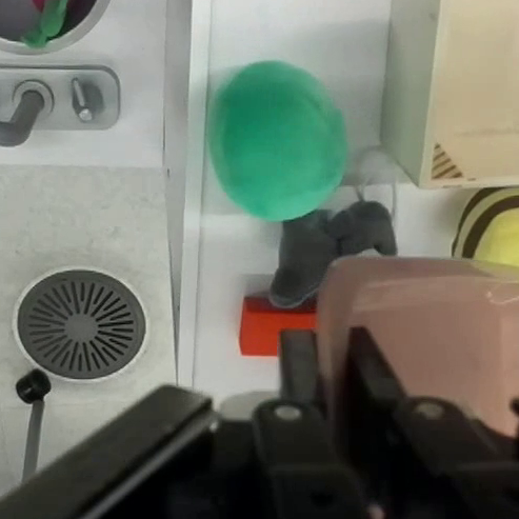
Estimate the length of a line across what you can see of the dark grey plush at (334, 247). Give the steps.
Physical size: about 6.1 cm
Edge pixels: (276, 268), (393, 226)
Apparent size = sqrt((393 - 276)^2 + (268 - 226)^2) = 124 px
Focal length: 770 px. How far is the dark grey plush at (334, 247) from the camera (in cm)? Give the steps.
Depth = focal length * physical size / apparent size = 770 * 6.1 / 124 = 37.9 cm
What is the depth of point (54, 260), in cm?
134.0
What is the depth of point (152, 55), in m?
0.72
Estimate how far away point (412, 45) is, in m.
0.32
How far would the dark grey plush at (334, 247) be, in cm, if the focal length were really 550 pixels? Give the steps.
Depth = focal length * physical size / apparent size = 550 * 6.1 / 124 = 27.1 cm
